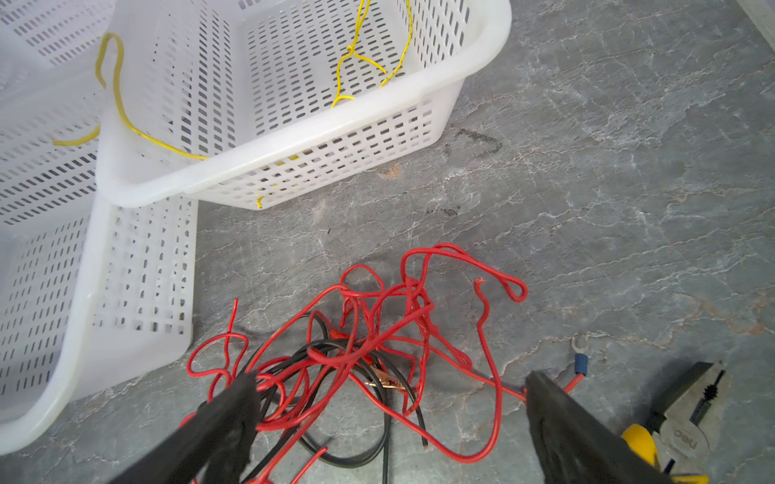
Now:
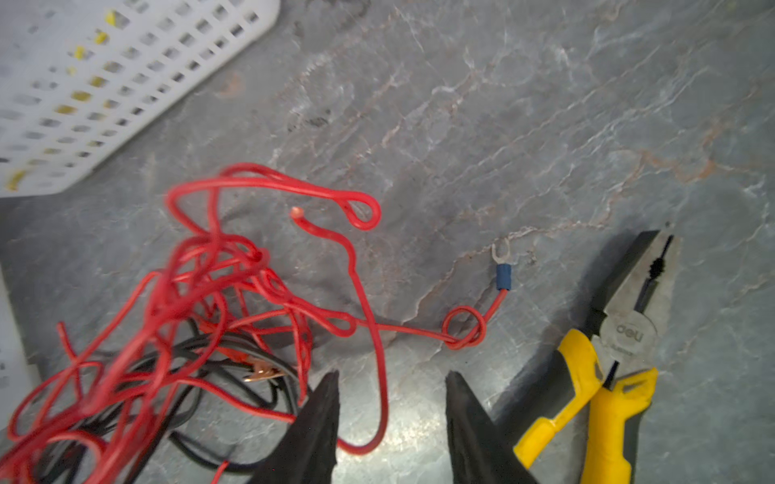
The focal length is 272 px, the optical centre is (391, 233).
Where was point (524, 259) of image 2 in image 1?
[597, 355]
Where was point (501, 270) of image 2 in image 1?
[580, 358]
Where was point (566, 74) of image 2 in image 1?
[643, 229]
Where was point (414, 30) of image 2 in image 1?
[531, 171]
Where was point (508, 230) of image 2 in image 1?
[586, 329]
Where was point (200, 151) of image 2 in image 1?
[358, 208]
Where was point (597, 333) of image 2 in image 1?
[657, 431]
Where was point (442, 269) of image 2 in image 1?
[529, 344]
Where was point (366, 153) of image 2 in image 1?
[482, 243]
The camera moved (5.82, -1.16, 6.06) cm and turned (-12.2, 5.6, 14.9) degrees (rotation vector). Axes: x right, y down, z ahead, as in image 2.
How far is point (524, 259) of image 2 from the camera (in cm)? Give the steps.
Same point in image 1: (597, 355)
Lens distortion: small
Corrected for the turn = (597, 355) rotated by (12.2, -5.6, -14.9) degrees = (564, 239)
Shift in x = 564 − 524 = 40 px
Pixels from centre = 564 − 391 = 173 px
Depth = (focal length × move right − pixels from centre × move ahead) / shift = (272 × 5.82 − 173 × 6.06) / 40 = (1583.04 − 1048.38) / 40 = 534.66 / 40 = 13.4 cm
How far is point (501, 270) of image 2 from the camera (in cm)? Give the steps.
Same point in image 1: (580, 358)
Lens distortion: small
Corrected for the turn = (580, 358) rotated by (12.2, -5.6, -14.9) degrees = (550, 246)
Shift in x = 550 − 501 = 49 px
Pixels from centre = 550 − 391 = 159 px
Depth = (focal length × move right − pixels from centre × move ahead) / shift = (272 × 5.82 − 159 × 6.06) / 49 = (1583.04 − 963.54) / 49 = 619.5 / 49 = 12.6 cm
